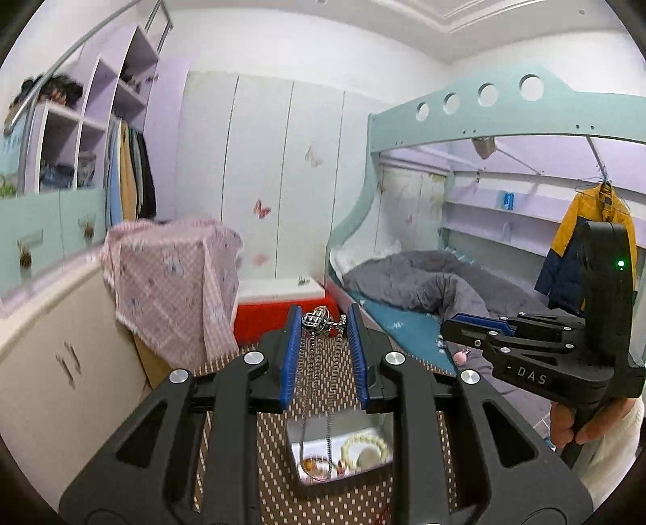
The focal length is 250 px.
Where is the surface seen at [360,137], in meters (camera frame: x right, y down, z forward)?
(0.277, -0.837, 1.725)

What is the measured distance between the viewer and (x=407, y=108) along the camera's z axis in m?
1.268

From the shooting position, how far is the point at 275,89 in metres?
1.442

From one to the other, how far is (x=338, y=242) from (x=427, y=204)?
2.968ft

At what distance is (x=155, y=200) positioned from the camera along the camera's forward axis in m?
1.222

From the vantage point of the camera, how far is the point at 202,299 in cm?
89.6

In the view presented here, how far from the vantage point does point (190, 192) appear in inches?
56.10

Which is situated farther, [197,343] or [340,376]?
[197,343]

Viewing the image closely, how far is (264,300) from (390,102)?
177.2 centimetres

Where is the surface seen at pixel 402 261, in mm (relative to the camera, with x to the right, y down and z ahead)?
(538, 80, 1644)

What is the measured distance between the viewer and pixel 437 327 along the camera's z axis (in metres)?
1.103

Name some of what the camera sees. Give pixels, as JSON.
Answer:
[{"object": "tray", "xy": [342, 480]}, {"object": "chain", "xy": [319, 375]}]

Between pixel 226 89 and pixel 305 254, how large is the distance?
4.308 feet

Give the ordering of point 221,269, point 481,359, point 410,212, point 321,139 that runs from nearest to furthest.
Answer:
1. point 481,359
2. point 221,269
3. point 321,139
4. point 410,212

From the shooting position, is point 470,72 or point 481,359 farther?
point 470,72

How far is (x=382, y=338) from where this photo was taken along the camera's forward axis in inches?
3.54

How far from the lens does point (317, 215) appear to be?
176.8cm

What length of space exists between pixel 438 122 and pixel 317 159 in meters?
0.876
